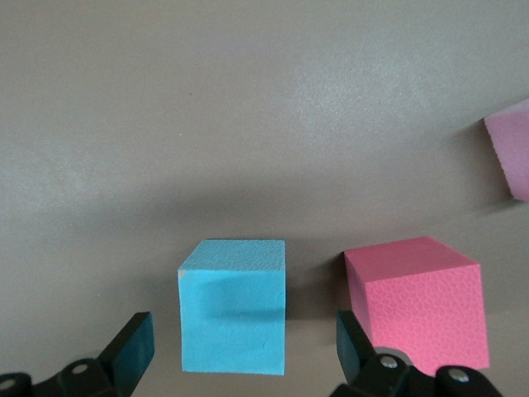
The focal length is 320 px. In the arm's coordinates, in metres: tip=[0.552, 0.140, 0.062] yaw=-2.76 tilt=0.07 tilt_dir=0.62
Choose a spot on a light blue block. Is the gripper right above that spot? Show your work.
Light blue block: pixel (230, 279)
Spot straight below the gripper: (247, 308)
Error right in the picture ≈ -0.009 m
Error up in the picture ≈ 0.017 m
Picture right, in the arm's axes = (cos(yaw), sin(yaw)) = (cos(-2.76), sin(-2.76)) = (-0.928, -0.372)
Picture up, in the arm's axes = (-sin(yaw), cos(yaw)) = (0.372, -0.928)
Move = error right × picture right + error up × picture up = -0.009 × (-0.928, -0.372) + 0.017 × (0.372, -0.928) = (0.015, -0.012) m
Target = tip + move = (0.552, 0.140) + (0.015, -0.012) = (0.567, 0.128) m
Length of the move = √(0.015² + (-0.012)²) = 0.019 m
Lined up (within 0.02 m)? 0.019 < 0.02, so yes
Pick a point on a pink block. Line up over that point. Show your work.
Pink block: pixel (416, 289)
Spot straight below the gripper: (247, 308)
Error right in the picture ≈ 0.089 m
Error up in the picture ≈ 0.012 m
Picture right, in the arm's axes = (cos(yaw), sin(yaw)) = (cos(-2.76), sin(-2.76)) = (-0.928, -0.372)
Picture up, in the arm's axes = (-sin(yaw), cos(yaw)) = (0.372, -0.928)
Move = error right × picture right + error up × picture up = 0.089 × (-0.928, -0.372) + 0.012 × (0.372, -0.928) = (-0.078, -0.044) m
Target = tip + move = (0.552, 0.140) + (-0.078, -0.044) = (0.474, 0.096) m
Length of the move = √((-0.078)² + (-0.044)²) = 0.090 m
Lined up before the move (within 0.02 m)? 0.090 ≥ 0.02, so no
